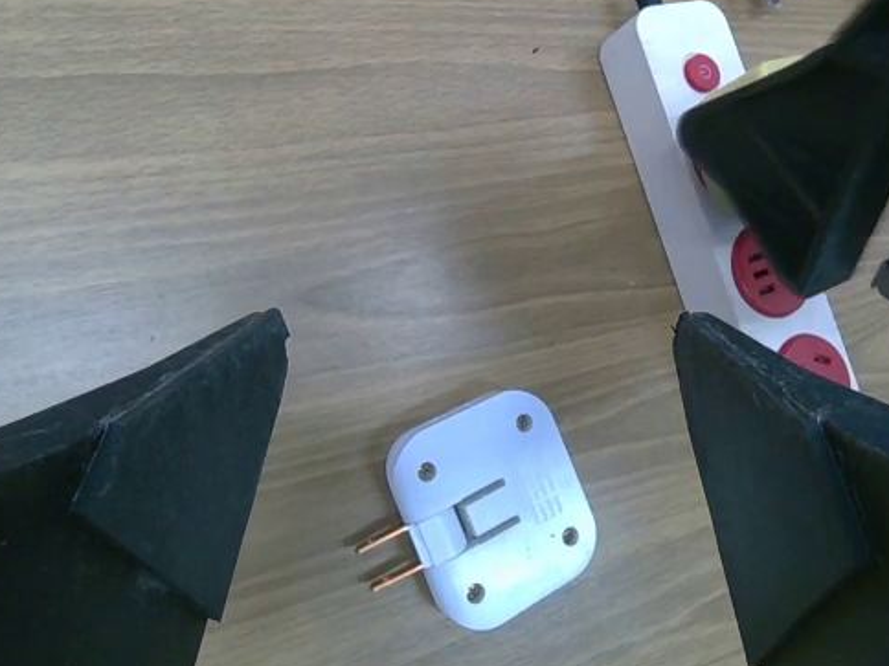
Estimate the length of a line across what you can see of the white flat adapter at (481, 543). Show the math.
True size ≈ 6.6 cm
Edge pixels: (426, 422), (514, 615)
Size in pixels = √((514 - 426)² + (615 - 422)²) = 212 px
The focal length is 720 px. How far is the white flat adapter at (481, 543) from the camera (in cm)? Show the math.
Distance = focal length · true size / size in pixels = 720 · 6.6 / 212 = 22.4 cm
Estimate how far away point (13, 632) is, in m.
0.069
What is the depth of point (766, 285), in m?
0.267
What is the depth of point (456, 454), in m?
0.225
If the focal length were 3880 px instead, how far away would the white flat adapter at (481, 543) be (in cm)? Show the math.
Distance = focal length · true size / size in pixels = 3880 · 6.6 / 212 = 120.8 cm
